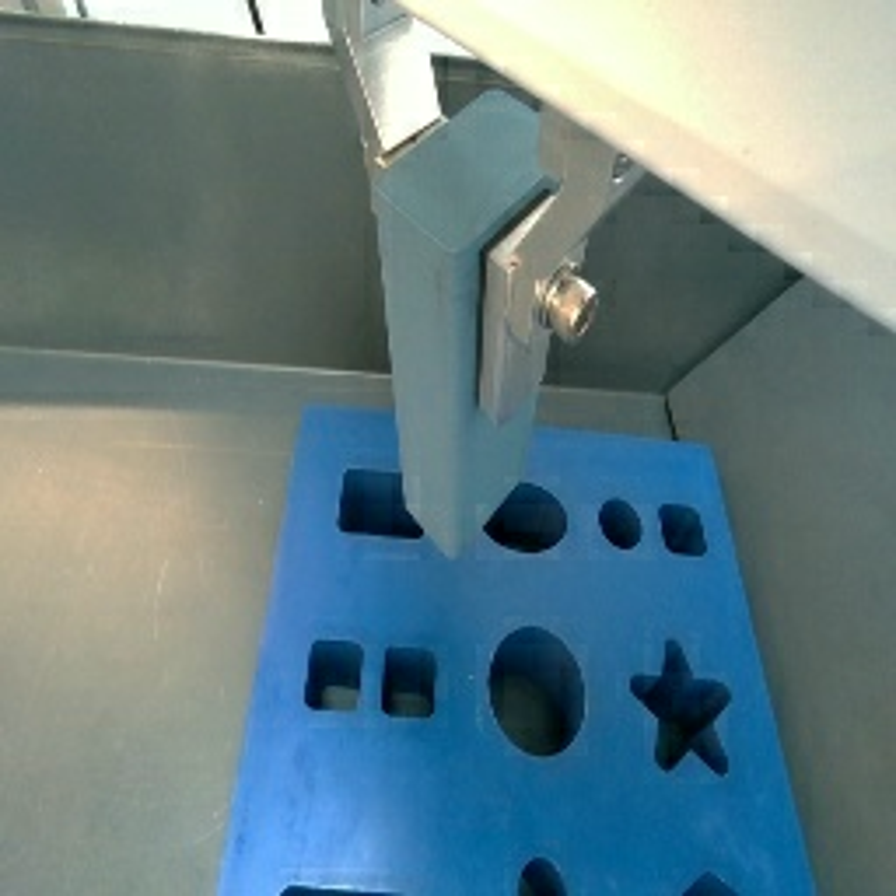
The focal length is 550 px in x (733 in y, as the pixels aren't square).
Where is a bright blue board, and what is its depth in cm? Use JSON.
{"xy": [330, 796], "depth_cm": 21.6}
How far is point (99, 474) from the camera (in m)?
0.33
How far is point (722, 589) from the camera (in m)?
0.27
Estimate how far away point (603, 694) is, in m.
0.24
